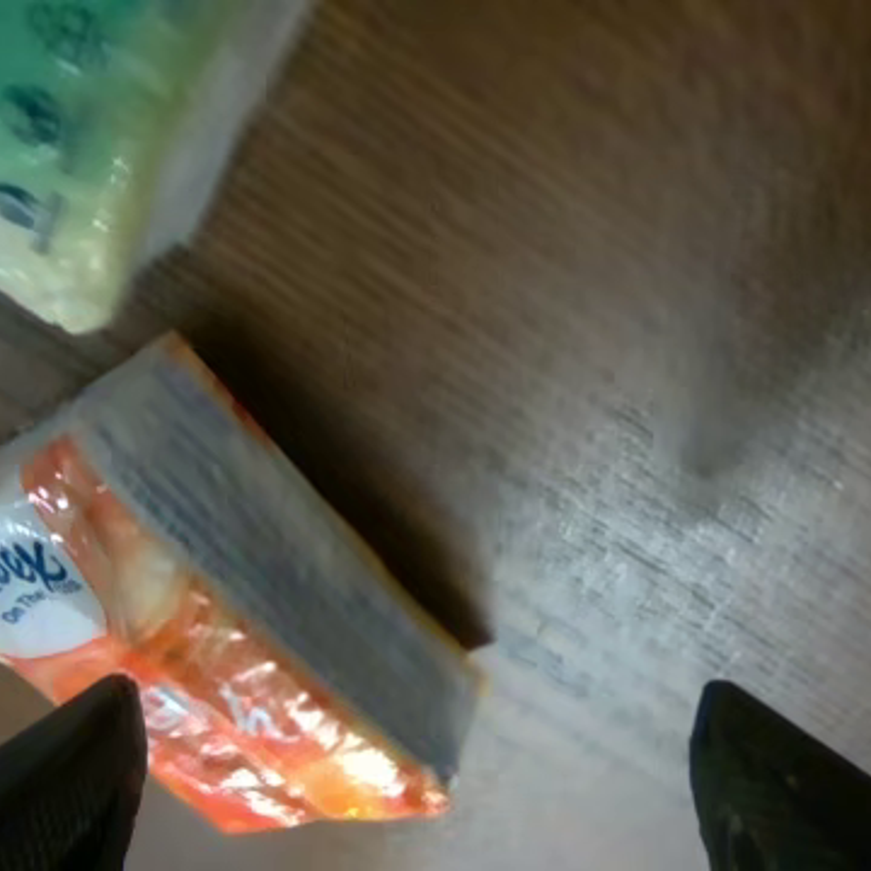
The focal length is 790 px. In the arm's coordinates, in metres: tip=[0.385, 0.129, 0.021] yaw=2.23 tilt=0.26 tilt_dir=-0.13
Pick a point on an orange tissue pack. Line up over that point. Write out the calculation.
Orange tissue pack: at (216, 639)
Spot straight below the gripper: (449, 562)
Error right in the image ≈ -0.023 m
Error up in the image ≈ 0.009 m (as if seen from straight overhead; perspective puts the point's pixel below the landing spot)
Image right, in the arm's axes = (cos(yaw), sin(yaw)) = (cos(2.23), sin(2.23)) = (-0.612, 0.790)
Image up, in the arm's axes = (-sin(yaw), cos(yaw)) = (-0.790, -0.612)
Move = error right · image right + error up · image up = -0.023 · (-0.612, 0.790) + 0.009 · (-0.790, -0.612) = (0.007, -0.024) m
New position = tip + move = (0.385, 0.129) + (0.007, -0.024) = (0.392, 0.105) m
Distance to move = √(0.007² + (-0.024)²) = 0.025 m
Lined up already (within 0.02 m)? 0.025 ≥ 0.02, so no
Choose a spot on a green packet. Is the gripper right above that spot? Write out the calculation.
Green packet: at (13, 122)
Spot straight below the gripper: (449, 562)
Error right in the image ≈ -0.030 m
Error up in the image ≈ 0.067 m
Image right, in the arm's axes = (cos(yaw), sin(yaw)) = (cos(2.23), sin(2.23)) = (-0.612, 0.790)
Image up, in the arm's axes = (-sin(yaw), cos(yaw)) = (-0.790, -0.612)
Move = error right · image right + error up · image up = -0.030 · (-0.612, 0.790) + 0.067 · (-0.790, -0.612) = (-0.035, -0.065) m
New position = tip + move = (0.385, 0.129) + (-0.035, -0.065) = (0.350, 0.064) m
Distance to move = √((-0.035)² + (-0.065)²) = 0.074 m
Lined up (within 0.02 m)? 0.074 ≥ 0.02, so no
